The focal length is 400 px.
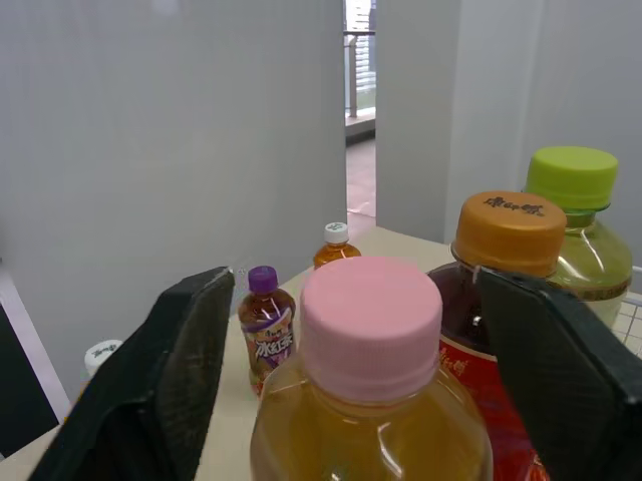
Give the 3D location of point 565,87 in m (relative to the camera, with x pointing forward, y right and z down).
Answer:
(0.770, 0.479, -0.303)

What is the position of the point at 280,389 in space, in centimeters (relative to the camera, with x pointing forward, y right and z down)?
(9.6, -1.0, 3.6)

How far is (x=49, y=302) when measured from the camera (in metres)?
0.52

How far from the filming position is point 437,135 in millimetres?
785

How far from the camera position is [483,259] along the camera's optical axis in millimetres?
118

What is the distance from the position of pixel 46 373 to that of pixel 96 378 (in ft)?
1.96

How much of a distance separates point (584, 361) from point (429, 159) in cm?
80.0

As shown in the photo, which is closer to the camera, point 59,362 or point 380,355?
point 380,355

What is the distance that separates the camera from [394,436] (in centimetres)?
8.0

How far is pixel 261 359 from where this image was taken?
1.312ft

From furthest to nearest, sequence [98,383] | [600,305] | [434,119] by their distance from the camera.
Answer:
1. [434,119]
2. [600,305]
3. [98,383]

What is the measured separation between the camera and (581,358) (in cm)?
6.3

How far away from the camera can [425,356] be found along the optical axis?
0.07 m

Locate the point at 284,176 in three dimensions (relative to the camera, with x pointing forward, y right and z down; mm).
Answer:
(811, -77, -131)

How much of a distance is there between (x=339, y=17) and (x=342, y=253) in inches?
23.91

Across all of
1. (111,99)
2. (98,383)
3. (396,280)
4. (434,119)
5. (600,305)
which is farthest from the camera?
(434,119)

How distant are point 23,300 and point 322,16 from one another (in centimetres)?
69.3

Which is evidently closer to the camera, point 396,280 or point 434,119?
point 396,280

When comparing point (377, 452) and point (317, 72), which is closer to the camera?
point (377, 452)

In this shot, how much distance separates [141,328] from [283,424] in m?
0.04

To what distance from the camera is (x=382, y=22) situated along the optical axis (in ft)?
2.58

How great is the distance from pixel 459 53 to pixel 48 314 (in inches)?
30.15

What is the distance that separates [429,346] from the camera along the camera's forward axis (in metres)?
0.07
